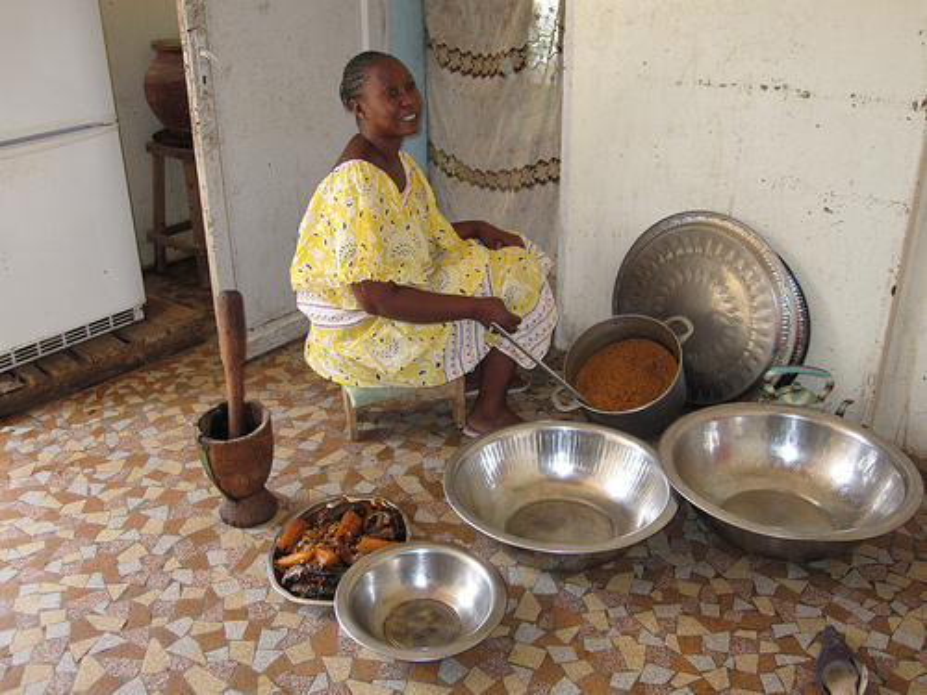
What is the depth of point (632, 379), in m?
2.758
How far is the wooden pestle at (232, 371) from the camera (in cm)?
226.4
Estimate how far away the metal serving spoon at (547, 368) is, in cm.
261.5
